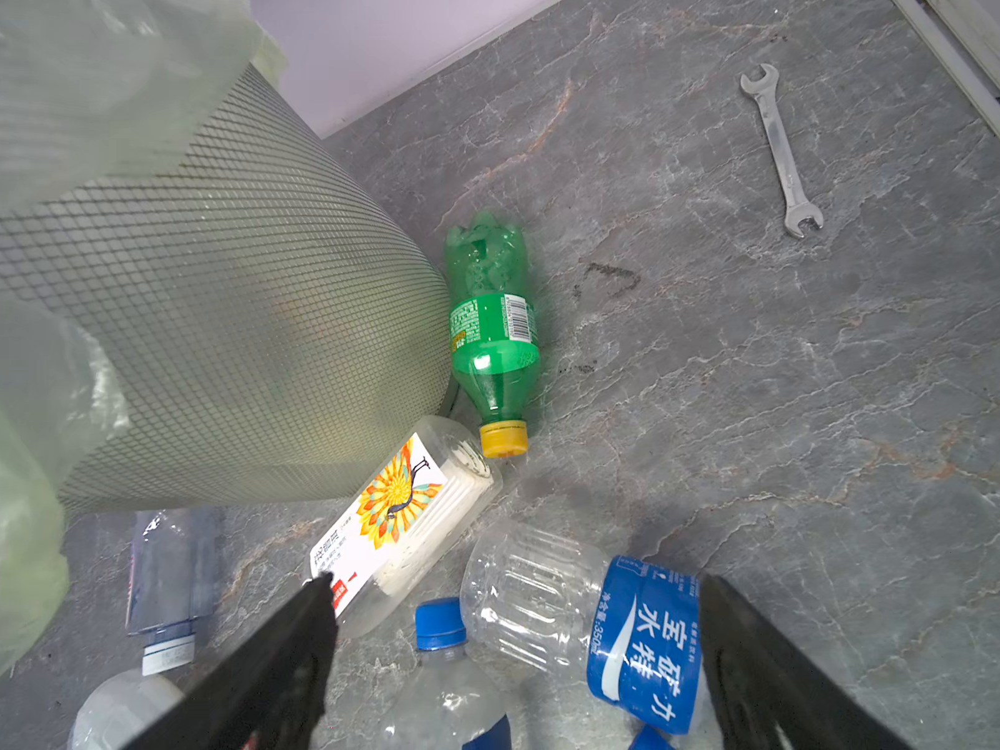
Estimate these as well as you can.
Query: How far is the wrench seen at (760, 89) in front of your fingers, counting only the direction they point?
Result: approximately 0.296 m
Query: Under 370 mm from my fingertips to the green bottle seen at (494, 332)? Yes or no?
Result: yes
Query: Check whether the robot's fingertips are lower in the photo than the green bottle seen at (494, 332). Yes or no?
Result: yes
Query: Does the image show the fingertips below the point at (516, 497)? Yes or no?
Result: yes
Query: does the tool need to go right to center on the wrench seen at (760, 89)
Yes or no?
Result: yes
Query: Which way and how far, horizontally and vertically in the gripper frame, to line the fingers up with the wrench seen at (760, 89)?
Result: right: 0.184 m, up: 0.115 m
